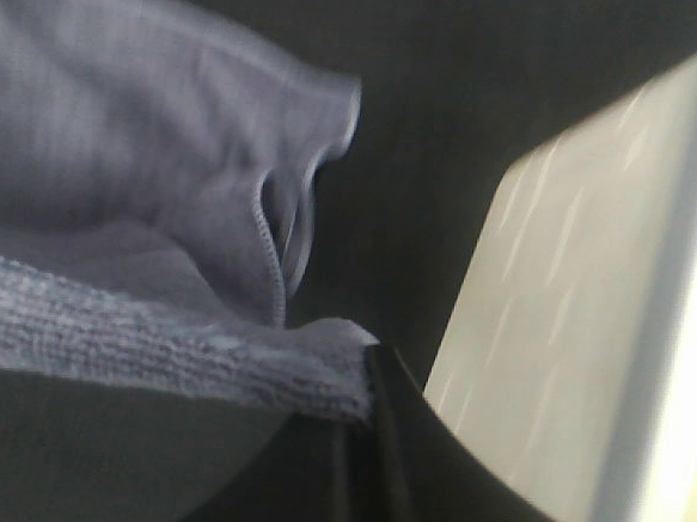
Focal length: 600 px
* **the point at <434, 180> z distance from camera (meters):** 0.415
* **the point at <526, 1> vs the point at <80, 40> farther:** point at <526, 1>
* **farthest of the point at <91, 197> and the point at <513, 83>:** point at <513, 83>
